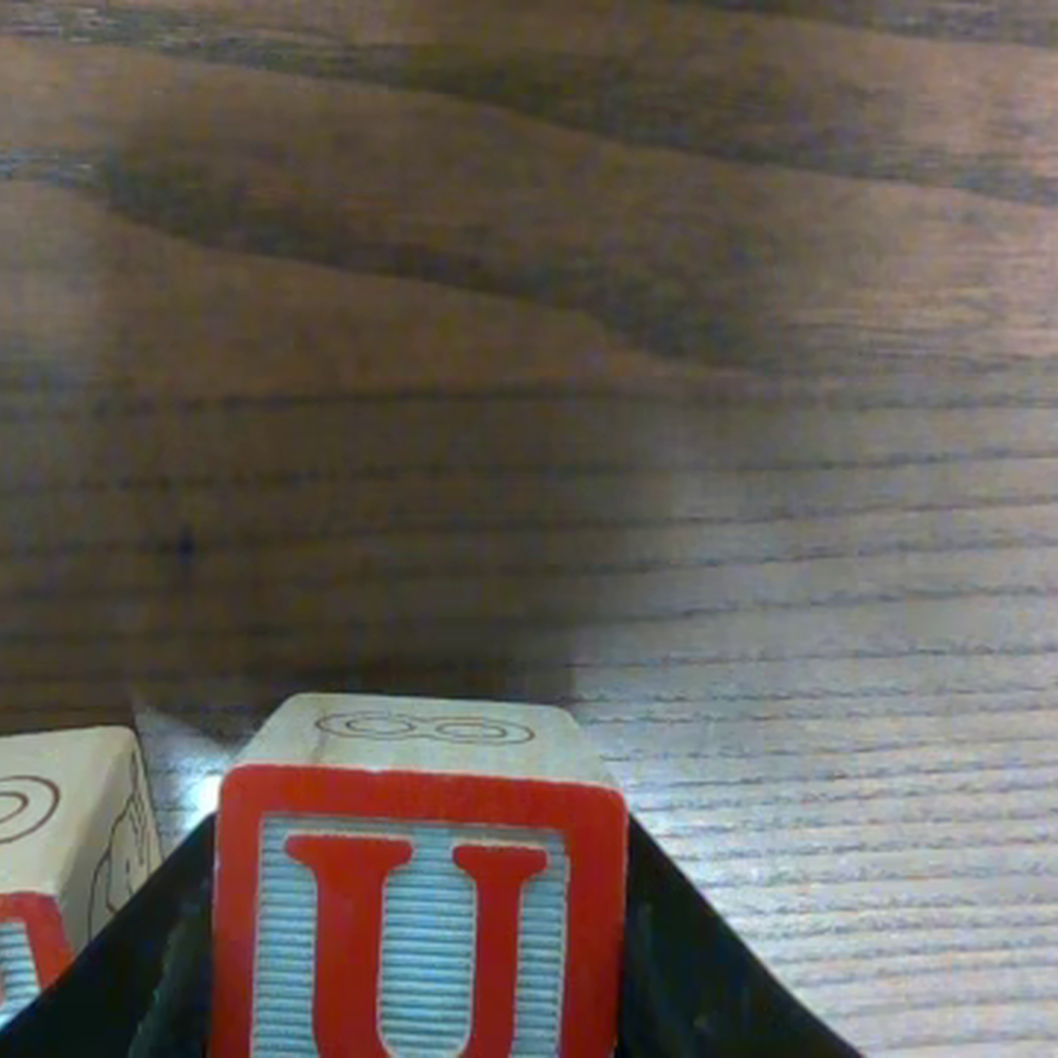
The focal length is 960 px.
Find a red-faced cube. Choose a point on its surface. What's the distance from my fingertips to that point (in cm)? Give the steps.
Where the fingertips would meet: pixel (385, 867), depth ~ 9.5 cm
Red-faced cube: pixel (424, 818), depth ~ 7.3 cm
Ahead = object depth - fingertip depth = 7.3 - 9.5 = -2.2 cm
Right of the fingertips ~ 0.3 cm
Down from the fingertips ~ -1.1 cm
Distance = sqrt(ahead**2 + right**2 + down**2) = sqrt((-2.2)**2 + 0.3**2 + (-1.1)**2) = 2.5 cm
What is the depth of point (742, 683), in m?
0.11
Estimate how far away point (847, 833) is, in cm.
11.7
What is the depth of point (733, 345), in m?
0.10
